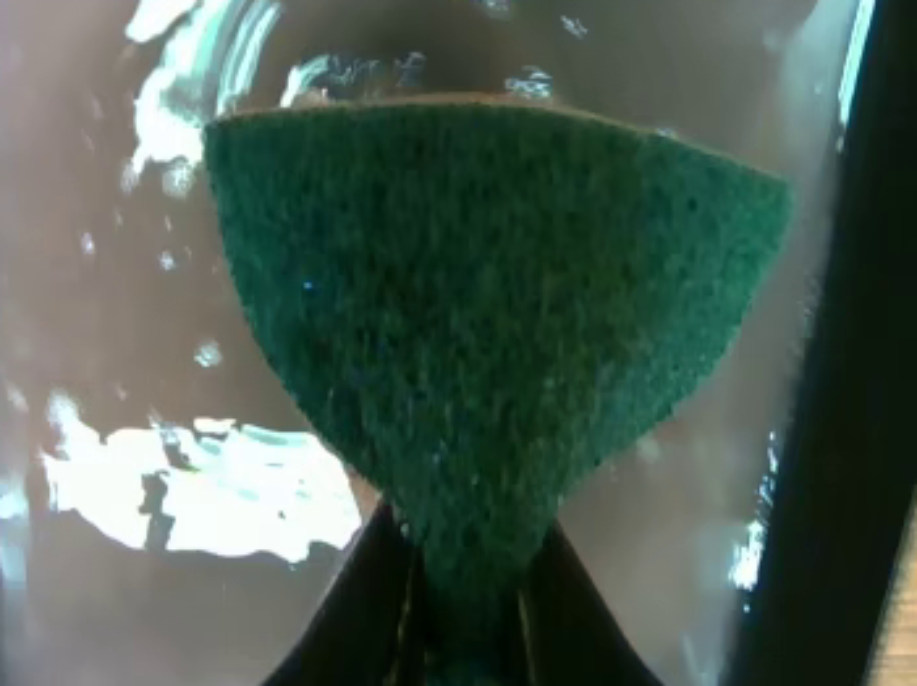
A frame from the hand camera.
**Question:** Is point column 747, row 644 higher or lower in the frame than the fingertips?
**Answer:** lower

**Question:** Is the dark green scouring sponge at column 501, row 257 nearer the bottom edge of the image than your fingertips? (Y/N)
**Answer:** N

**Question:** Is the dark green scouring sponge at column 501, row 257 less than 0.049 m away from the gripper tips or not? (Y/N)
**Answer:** Y

